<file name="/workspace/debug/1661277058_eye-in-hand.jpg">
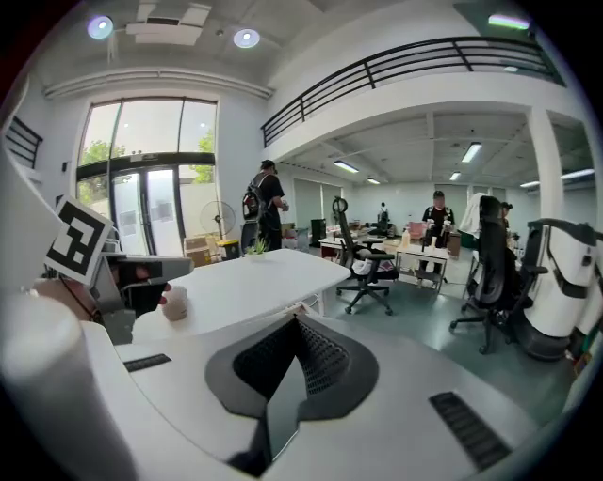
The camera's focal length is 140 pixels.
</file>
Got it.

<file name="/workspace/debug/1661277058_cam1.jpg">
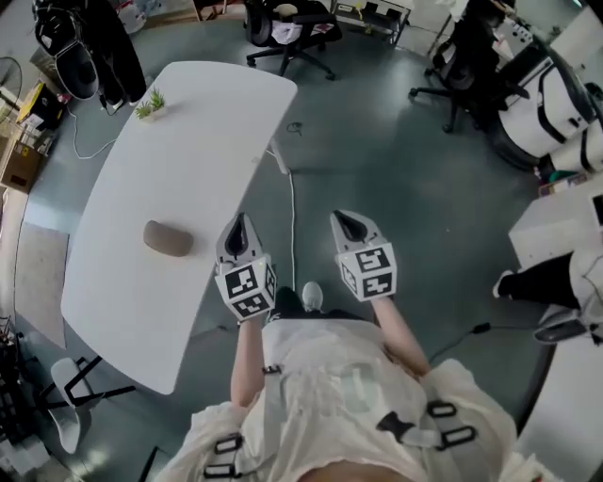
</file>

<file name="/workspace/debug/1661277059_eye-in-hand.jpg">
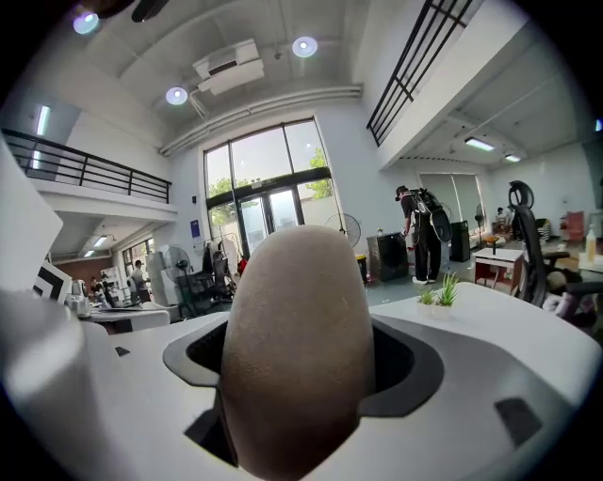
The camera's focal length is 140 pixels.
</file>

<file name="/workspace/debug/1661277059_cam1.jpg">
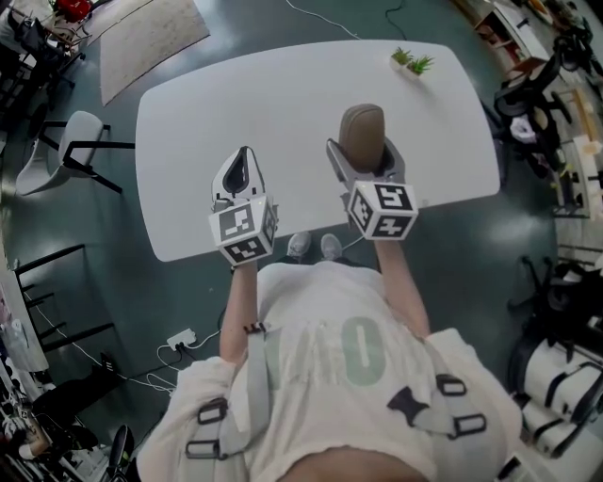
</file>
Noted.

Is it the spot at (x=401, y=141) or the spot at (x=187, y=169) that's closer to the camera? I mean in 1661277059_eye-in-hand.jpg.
spot at (x=401, y=141)

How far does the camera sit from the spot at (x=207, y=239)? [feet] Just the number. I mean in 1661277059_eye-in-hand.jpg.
11.8

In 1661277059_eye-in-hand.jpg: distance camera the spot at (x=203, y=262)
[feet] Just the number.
10.8

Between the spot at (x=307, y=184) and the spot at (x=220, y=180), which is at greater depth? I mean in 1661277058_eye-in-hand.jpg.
spot at (x=307, y=184)

